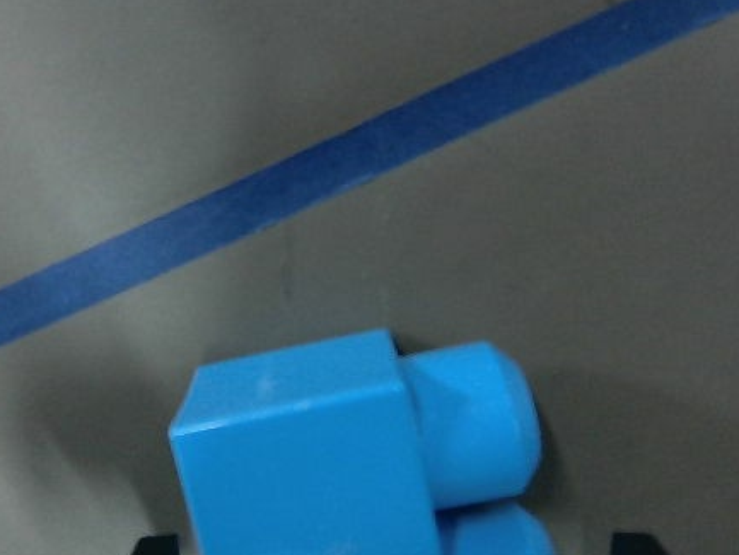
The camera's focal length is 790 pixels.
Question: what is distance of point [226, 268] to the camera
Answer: 14.5 centimeters

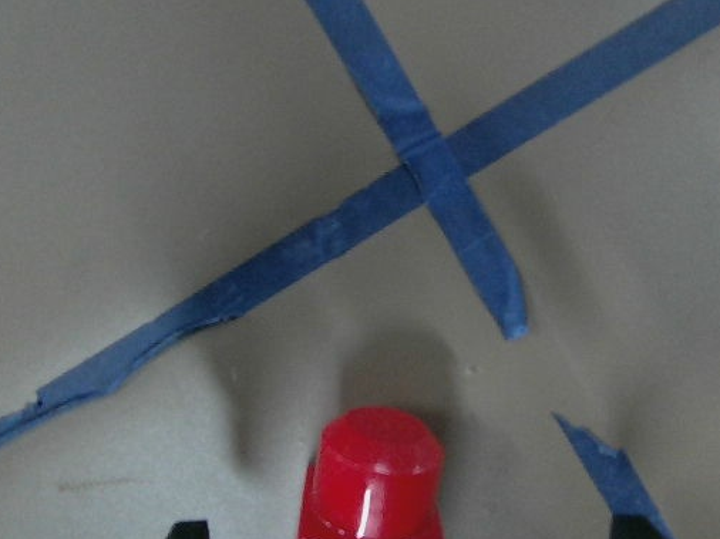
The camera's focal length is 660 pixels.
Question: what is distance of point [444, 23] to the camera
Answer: 13.9 centimeters

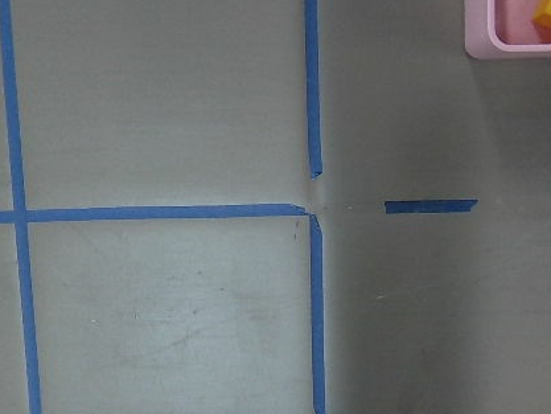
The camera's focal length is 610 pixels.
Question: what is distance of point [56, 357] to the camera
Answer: 52.6 centimeters

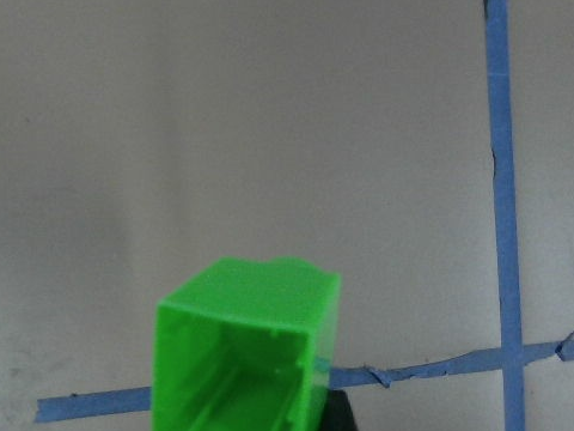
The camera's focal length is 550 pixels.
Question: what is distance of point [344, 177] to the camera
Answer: 24.0 centimeters

